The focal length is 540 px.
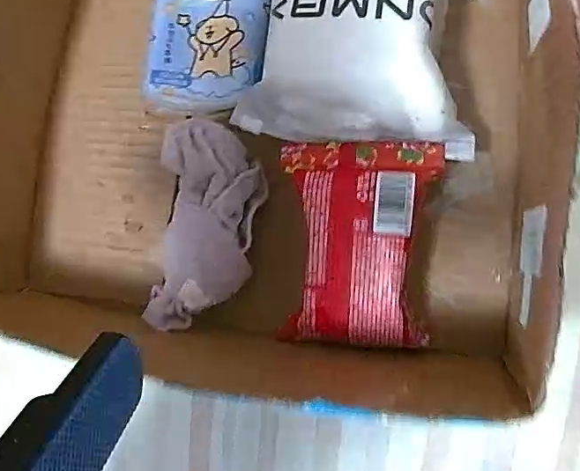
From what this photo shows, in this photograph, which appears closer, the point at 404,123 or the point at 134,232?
the point at 404,123

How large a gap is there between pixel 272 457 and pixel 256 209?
0.158m

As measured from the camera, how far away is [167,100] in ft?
1.026

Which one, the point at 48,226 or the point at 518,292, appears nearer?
the point at 518,292

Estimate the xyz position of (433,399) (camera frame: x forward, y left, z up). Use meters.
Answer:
(0.208, -0.056, -0.068)

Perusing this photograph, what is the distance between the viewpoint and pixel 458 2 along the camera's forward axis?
296mm

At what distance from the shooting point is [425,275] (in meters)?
0.295

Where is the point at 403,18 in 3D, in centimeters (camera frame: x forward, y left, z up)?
(24.6, -5.4, 10.6)

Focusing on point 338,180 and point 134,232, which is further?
point 134,232

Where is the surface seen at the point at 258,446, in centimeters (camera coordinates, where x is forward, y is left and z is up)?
(33.0, 2.3, -13.6)

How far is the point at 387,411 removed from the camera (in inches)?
7.60

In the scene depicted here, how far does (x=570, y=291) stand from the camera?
28.0 cm

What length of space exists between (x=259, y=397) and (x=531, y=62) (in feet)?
0.696

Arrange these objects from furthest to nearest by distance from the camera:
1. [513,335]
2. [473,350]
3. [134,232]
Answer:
[134,232], [473,350], [513,335]

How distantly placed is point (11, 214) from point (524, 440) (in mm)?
367

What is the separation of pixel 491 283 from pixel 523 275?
4.2 centimetres

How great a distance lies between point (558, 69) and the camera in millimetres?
203

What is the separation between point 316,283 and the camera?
0.272m

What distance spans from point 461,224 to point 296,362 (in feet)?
0.391

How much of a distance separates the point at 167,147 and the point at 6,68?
0.468 feet

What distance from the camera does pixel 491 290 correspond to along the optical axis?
0.285 meters

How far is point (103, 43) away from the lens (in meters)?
0.364

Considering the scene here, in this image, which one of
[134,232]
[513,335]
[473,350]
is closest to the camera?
[513,335]
